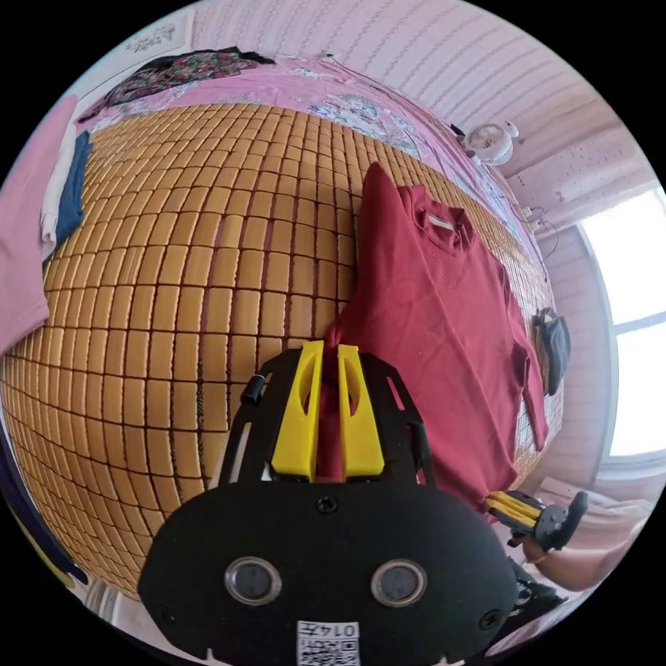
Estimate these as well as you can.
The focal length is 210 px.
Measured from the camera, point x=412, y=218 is thirty-four centimetres away.
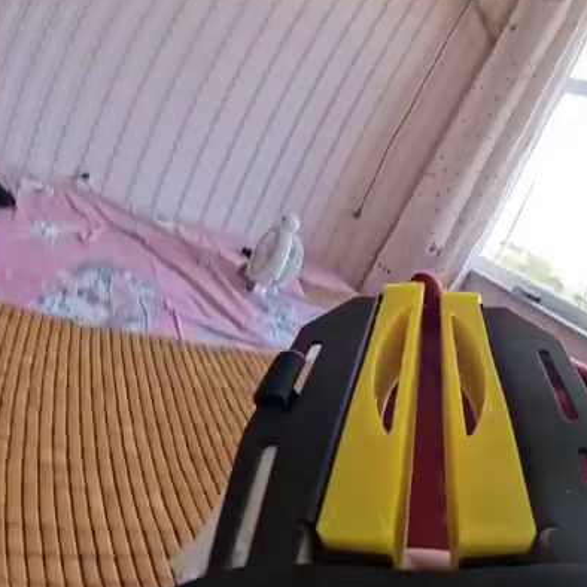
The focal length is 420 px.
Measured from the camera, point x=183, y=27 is two hundred thirty centimetres away.
